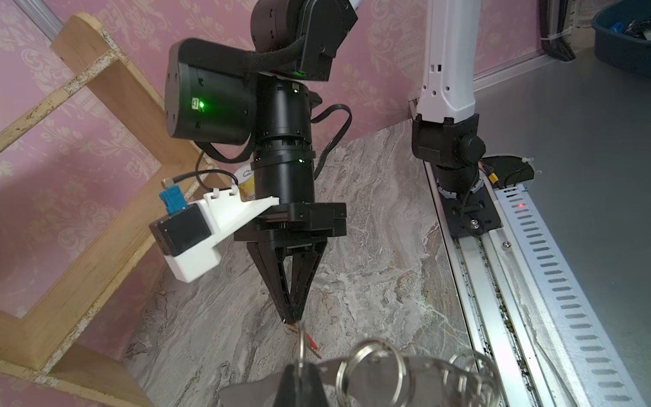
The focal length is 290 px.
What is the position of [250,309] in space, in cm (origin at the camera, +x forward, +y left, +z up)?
(55.3, 14.9, -19.5)

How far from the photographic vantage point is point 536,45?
67.0 centimetres

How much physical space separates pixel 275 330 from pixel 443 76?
44.8 cm

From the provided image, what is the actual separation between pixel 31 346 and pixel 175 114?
459 millimetres

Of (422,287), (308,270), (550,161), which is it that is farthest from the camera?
(550,161)

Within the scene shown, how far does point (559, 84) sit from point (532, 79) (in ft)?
0.18

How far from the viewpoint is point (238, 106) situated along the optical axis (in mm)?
228

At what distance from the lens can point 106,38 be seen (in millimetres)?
389

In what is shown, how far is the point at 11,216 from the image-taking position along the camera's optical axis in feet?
1.69

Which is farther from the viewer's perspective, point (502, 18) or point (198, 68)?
point (502, 18)

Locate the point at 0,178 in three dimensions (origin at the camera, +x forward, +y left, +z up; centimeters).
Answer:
(51.3, 63.6, 4.5)

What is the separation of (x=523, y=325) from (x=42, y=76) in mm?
1018

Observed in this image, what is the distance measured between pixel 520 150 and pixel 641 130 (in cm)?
14.2

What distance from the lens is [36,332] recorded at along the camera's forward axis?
0.41 meters

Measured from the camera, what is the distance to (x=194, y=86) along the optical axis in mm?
206

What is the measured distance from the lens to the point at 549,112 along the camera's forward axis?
55.8 cm

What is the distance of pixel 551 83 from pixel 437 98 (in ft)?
1.15

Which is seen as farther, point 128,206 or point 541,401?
point 128,206

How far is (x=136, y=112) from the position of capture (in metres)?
0.51

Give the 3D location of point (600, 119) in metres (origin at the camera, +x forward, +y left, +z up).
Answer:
(0.506, -0.435, 0.125)

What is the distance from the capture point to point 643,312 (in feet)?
1.10

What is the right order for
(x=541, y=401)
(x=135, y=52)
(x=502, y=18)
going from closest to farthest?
(x=541, y=401)
(x=502, y=18)
(x=135, y=52)
